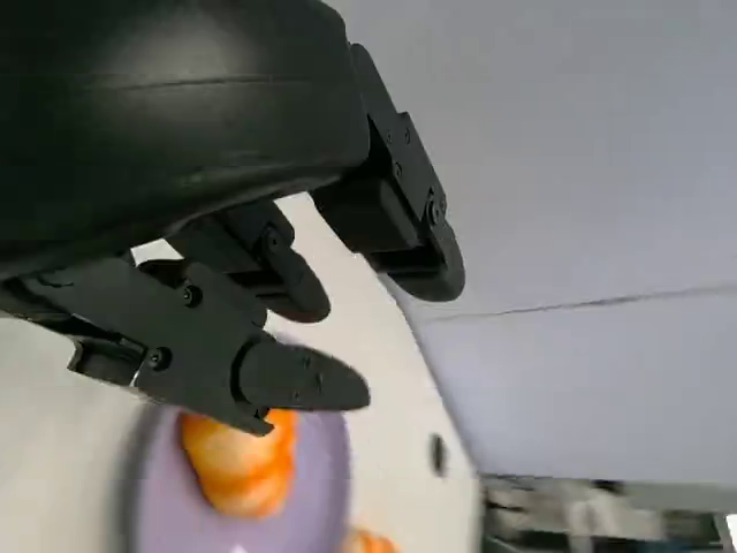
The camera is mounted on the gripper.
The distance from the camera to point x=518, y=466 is 75.9 centimeters.
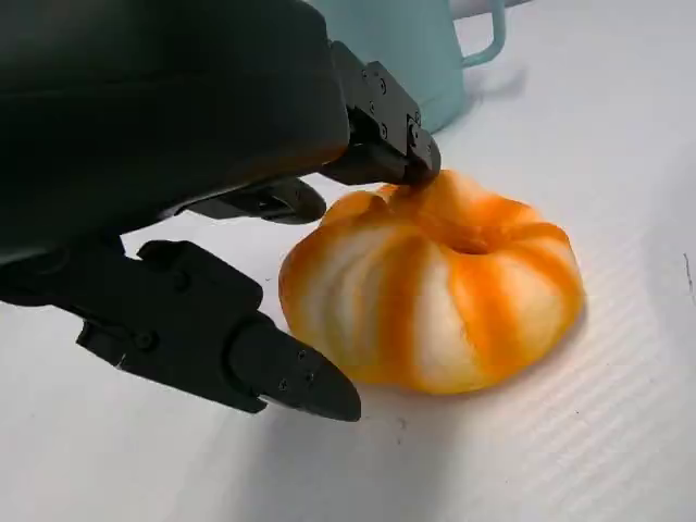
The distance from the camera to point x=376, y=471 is 14.0 centimeters.
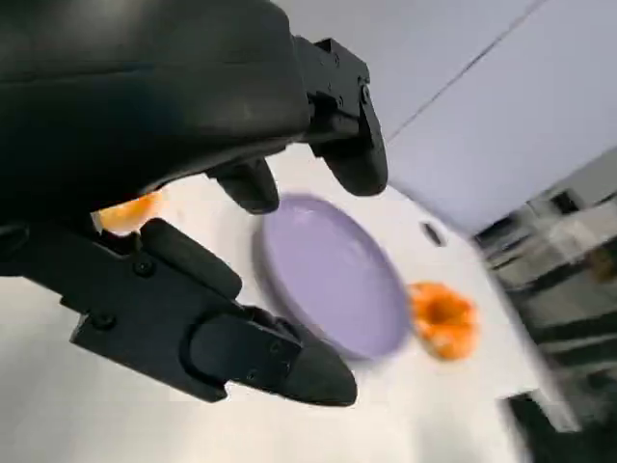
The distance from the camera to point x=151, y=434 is 21.2 centimeters.
